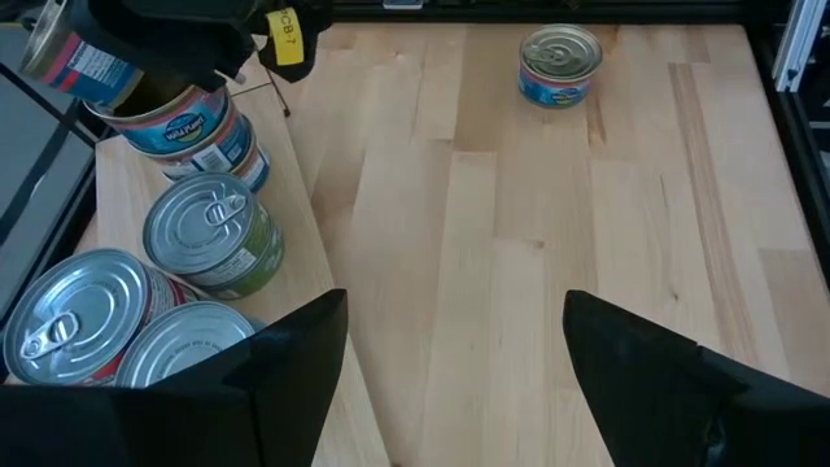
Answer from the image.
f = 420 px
Operator: The lone tin at (559, 65) width in centimeters? Reply in plain English.
Robot: 7.5 centimetres or so.
Operator: In this picture, how far from the camera is the lone tin at (559, 65) in centimeters? Reply in plain English.
Robot: The camera is 43.1 centimetres from the lone tin at (559, 65).
